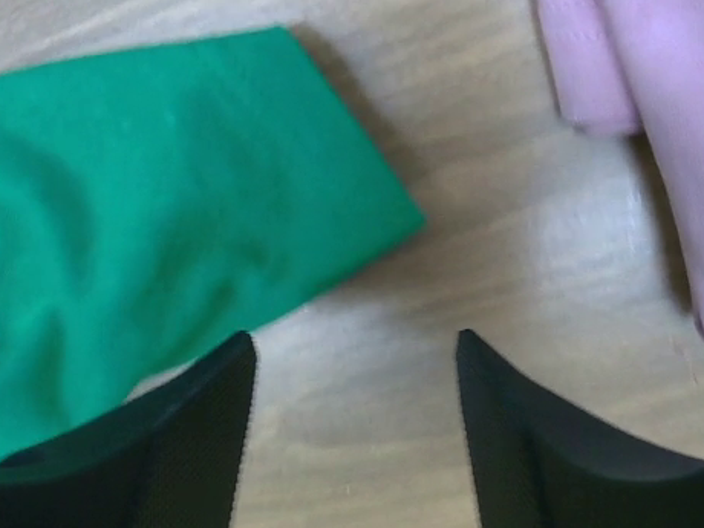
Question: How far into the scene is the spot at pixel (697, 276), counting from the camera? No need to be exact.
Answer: 13 cm

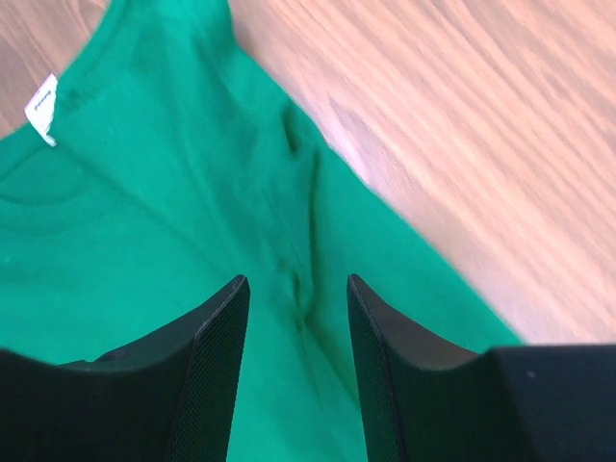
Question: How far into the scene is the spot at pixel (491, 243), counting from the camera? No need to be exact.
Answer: 20 cm

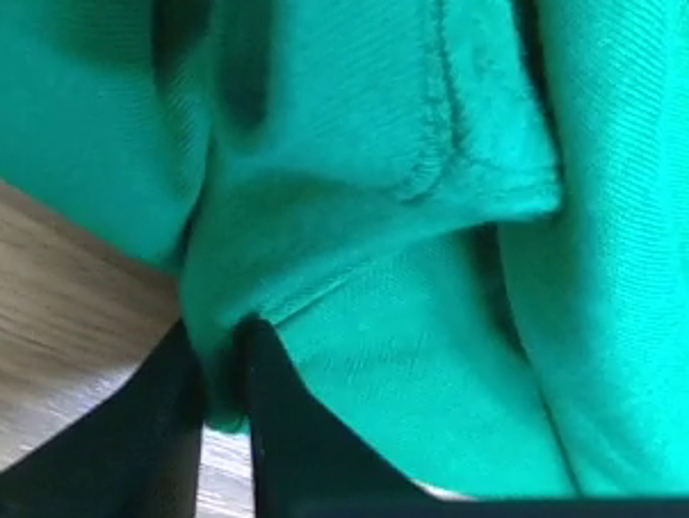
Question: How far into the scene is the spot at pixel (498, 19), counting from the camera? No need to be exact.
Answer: 9 cm

